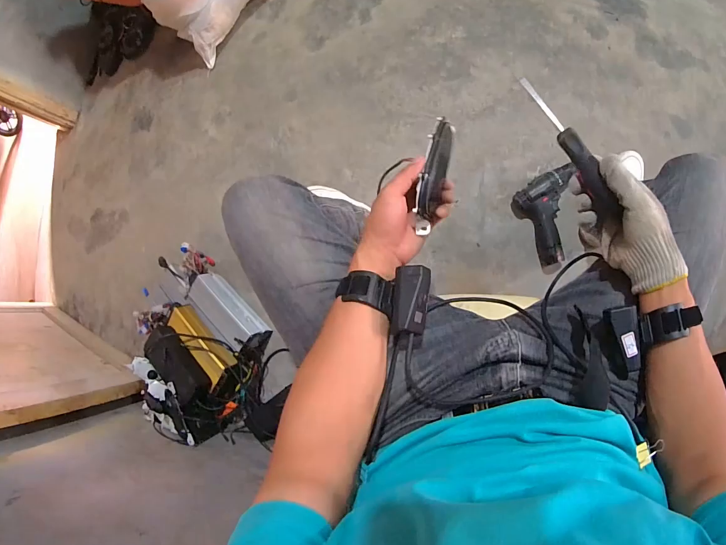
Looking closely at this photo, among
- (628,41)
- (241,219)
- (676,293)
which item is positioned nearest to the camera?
(676,293)

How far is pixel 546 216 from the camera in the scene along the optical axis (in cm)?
73.9

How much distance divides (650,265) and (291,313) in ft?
1.263

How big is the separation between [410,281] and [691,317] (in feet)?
0.966

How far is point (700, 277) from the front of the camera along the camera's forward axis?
0.307 m

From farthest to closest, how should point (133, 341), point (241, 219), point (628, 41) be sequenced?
point (133, 341) > point (628, 41) > point (241, 219)

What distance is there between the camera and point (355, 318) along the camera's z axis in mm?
376

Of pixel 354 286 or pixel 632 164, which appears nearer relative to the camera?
pixel 354 286

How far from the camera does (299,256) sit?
42.2cm

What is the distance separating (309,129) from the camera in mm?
885

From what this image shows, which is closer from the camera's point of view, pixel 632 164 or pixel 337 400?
pixel 337 400

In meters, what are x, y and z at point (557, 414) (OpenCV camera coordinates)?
(0.152, 0.119, 0.269)

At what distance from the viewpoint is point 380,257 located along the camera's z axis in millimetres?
408

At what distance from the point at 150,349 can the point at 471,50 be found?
1023 millimetres

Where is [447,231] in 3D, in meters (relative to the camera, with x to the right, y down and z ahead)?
(0.183, -0.089, 0.826)

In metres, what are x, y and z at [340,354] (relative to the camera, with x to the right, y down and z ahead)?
(-0.022, 0.075, 0.348)

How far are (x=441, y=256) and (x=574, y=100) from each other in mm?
484

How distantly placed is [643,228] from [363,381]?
31.3 centimetres

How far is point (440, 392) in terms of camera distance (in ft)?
1.176

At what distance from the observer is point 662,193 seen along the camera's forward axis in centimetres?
36.0

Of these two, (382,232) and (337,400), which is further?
(382,232)

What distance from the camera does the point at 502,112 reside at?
2.554 ft

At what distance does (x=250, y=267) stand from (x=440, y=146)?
261 mm
